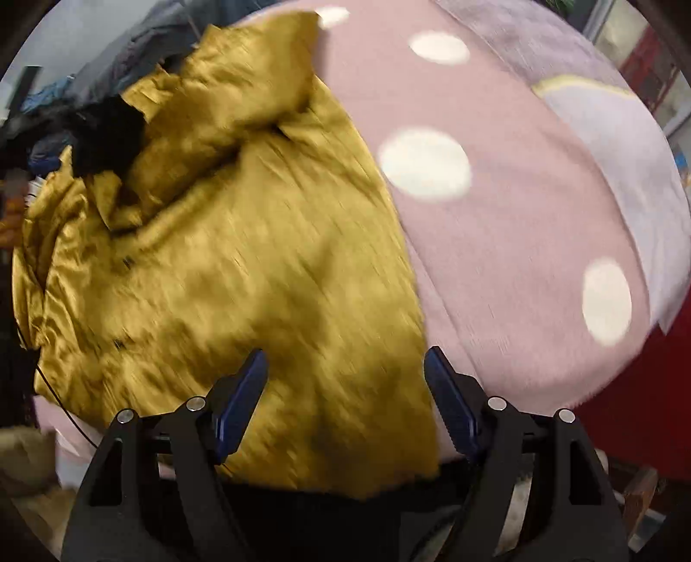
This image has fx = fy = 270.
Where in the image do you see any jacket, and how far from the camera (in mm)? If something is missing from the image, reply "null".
(225, 268), 190 mm
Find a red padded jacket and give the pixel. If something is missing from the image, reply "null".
null
